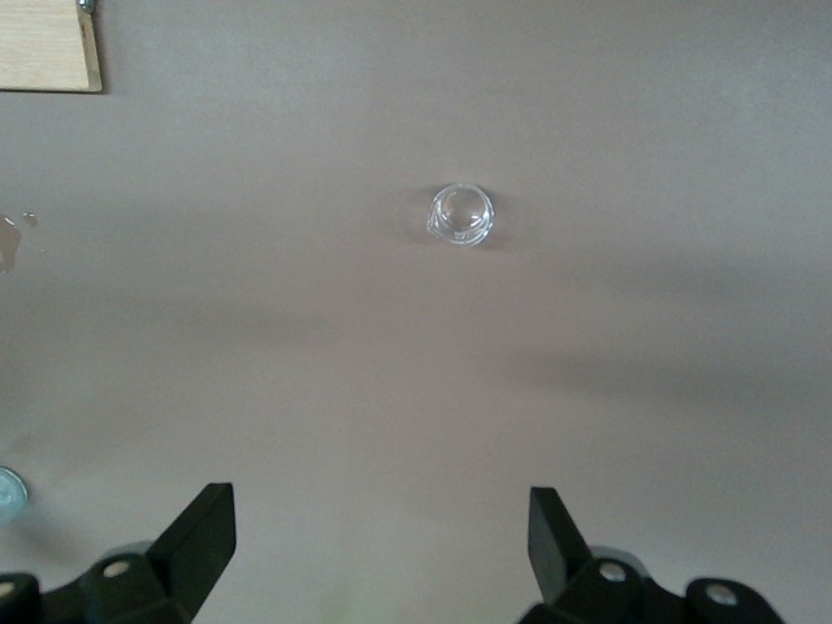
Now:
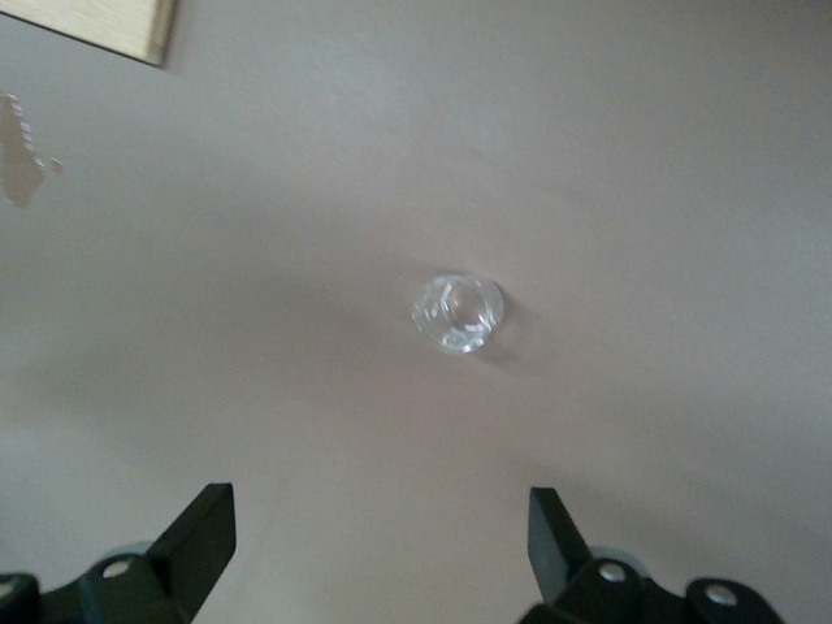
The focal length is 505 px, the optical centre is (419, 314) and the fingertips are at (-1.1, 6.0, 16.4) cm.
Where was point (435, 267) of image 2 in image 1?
[423, 188]
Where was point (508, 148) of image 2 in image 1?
[452, 70]
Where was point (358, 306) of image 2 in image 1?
[369, 242]
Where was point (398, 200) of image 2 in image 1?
[373, 143]
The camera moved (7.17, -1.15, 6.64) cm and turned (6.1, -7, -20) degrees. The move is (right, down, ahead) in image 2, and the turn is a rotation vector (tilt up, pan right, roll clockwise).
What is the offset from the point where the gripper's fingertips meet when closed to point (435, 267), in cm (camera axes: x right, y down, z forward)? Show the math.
In image 1: (423, 188)
Lens distortion: small
Without the rotation = (423, 188) rotated by (-6.1, 7, 20) degrees = (517, 261)
Shift in x = 517 - 435 = 82 px
Pixels from centre = 517 - 419 = 98 px
Depth = (focal length * move right - pixels from centre * move ahead) / shift = (505 * 7.17 - 98 * 6.64) / 82 = (3620.85 - 650.72) / 82 = 2970.13 / 82 = 36.2 cm
Right of the camera = (x - centre x) * depth / focal length = (435 - 419) * 36.2 / 505 = 1.1 cm
Down from the camera = (y - centre y) * depth / focal length = (267 - 314) * 36.2 / 505 = -3.4 cm
Offset = (right, down, depth) - fingertips = (1.1, -3.4, 36.2) - (-1.1, 6.0, 16.4) = (2.2, -9.4, 19.8) cm
Between the fingers? no
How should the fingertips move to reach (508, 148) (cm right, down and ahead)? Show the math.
In image 1: (452, 70)
Lens distortion: small
Without the rotation = (452, 70) rotated by (-6.1, 7, 20) degrees = (582, 163)
Shift in x = 582 - 508 = 74 px
Pixels from centre = 582 - 419 = 163 px
Depth = (focal length * move right - pixels from centre * move ahead) / shift = (505 * 7.17 - 163 * 6.64) / 74 = (3620.85 - 1082.32) / 74 = 2538.53 / 74 = 34.3 cm
Right of the camera = (x - centre x) * depth / focal length = (508 - 419) * 34.3 / 505 = 6.0 cm
Down from the camera = (y - centre y) * depth / focal length = (148 - 314) * 34.3 / 505 = -11.3 cm
Offset = (right, down, depth) - fingertips = (6.0, -11.3, 34.3) - (-1.1, 6.0, 16.4) = (7.1, -17.3, 17.9) cm
Between the fingers? no
